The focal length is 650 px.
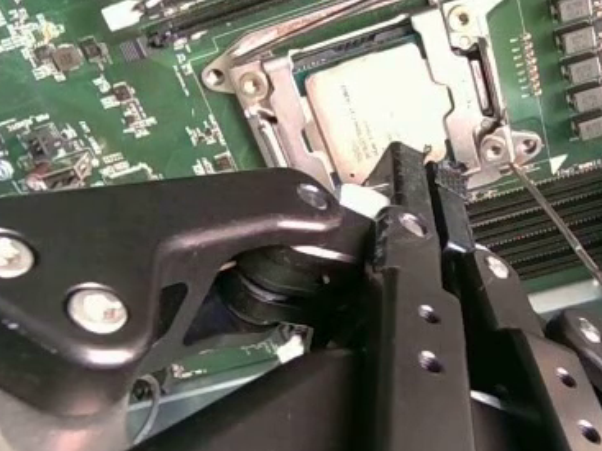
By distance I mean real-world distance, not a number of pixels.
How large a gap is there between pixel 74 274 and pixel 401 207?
0.233 ft

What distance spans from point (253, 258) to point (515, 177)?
0.14 meters

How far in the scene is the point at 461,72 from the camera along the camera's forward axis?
203 millimetres

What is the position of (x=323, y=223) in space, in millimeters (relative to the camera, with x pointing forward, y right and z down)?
(112, 4, 0)

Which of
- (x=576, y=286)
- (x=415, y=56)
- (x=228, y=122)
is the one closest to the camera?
(x=415, y=56)

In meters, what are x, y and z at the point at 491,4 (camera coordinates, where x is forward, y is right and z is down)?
(0.198, 0.060, -0.069)

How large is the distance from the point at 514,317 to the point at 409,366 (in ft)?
0.12

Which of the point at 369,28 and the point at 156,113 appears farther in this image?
the point at 156,113

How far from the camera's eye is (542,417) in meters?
0.08

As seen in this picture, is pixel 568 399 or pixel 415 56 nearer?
pixel 568 399

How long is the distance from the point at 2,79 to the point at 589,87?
19.5 cm

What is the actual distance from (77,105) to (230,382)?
12.6 cm

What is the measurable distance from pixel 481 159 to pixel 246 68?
0.08 m

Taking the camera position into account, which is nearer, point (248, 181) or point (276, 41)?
point (248, 181)

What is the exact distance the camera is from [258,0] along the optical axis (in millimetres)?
203

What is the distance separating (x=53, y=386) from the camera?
0.238ft

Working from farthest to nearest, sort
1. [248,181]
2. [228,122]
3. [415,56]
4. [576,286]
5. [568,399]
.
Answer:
[576,286] → [228,122] → [415,56] → [248,181] → [568,399]

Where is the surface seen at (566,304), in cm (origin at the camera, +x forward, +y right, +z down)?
(24.5, 10.4, 3.1)

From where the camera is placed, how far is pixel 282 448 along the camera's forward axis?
7.2cm

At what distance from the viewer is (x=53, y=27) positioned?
21.5cm

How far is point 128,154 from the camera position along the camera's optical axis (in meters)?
0.24

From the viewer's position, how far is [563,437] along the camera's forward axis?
0.256 feet

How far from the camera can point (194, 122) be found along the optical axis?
0.23 meters
